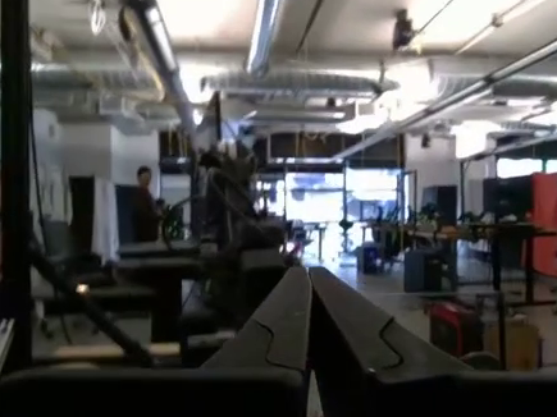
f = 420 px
Prompt: Range to the spot at x=512, y=9 (cm)? Roughly is fine. Spell it out.
Response: three hundred fourteen centimetres

Prompt: I need the actual distance from the spot at x=512, y=9 to the spot at x=393, y=175, not the on-screen one. Give it in cm. Roughly is fine. Spell it out.
Response: two hundred fifty-six centimetres

Prompt: What is the direct line distance between the spot at x=361, y=70 and the spot at x=59, y=22 (cm)? Roughly is fine. Spell it out.
Response: two hundred fifty-seven centimetres

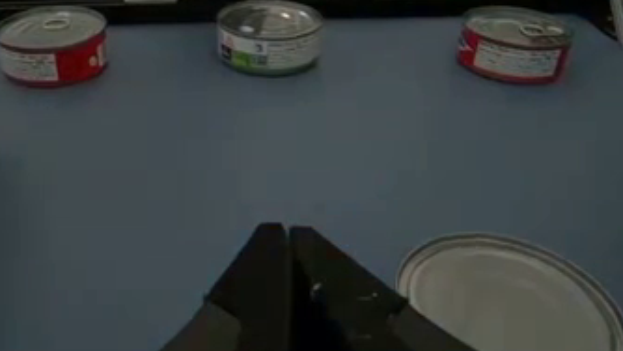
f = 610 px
Prompt: Range to the spot at x=401, y=137 (cm)? Roughly is fine. Spell it out.
Response: forty-one centimetres

Prompt: I need the actual distance from the spot at x=513, y=191 to the spot at x=401, y=137, not the on-screen one. Give it in cm. Roughly is fine. Spell it out.
Response: eight centimetres

Prompt: What is the direct line distance between the spot at x=138, y=45 and the spot at x=68, y=131 (cm)? Roughly is fine. Spell it out.
Response: fourteen centimetres

